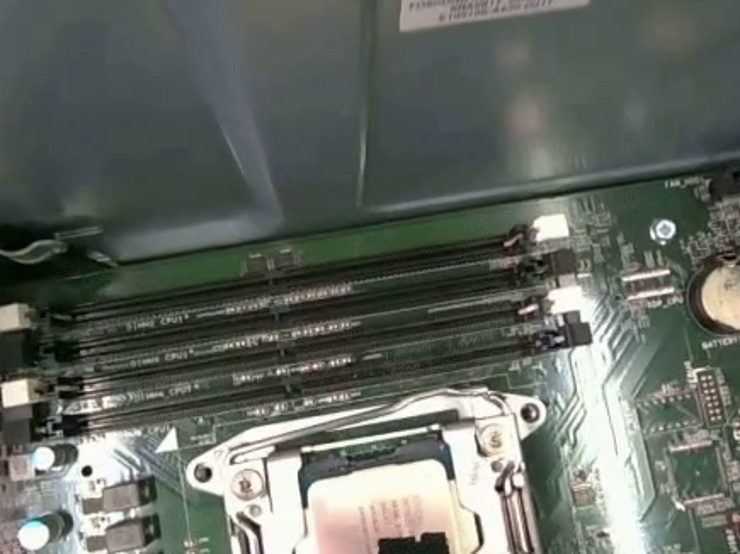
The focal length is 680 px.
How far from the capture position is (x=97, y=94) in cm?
10.9

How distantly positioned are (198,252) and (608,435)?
13.1 cm

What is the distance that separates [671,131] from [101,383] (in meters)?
0.167

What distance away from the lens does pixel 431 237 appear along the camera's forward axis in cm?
20.0

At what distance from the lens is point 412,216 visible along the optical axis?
20.2 cm

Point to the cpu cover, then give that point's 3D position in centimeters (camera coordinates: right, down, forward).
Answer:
[240, 503], at (-3.5, 6.2, 18.2)

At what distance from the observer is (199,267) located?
0.197m

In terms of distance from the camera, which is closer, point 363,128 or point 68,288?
point 363,128

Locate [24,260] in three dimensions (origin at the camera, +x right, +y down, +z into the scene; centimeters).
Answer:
(-9.1, -0.4, 17.9)

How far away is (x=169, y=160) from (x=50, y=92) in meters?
0.036

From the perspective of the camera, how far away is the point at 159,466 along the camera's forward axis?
0.613ft

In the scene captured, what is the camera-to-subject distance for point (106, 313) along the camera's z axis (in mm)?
192

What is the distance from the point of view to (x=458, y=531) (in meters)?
0.180

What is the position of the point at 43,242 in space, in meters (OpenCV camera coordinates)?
(-0.084, -0.009, 0.173)

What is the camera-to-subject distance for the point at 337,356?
0.633 ft

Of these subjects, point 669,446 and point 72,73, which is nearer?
point 72,73

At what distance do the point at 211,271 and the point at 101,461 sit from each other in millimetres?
62

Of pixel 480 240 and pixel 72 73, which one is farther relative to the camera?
pixel 480 240
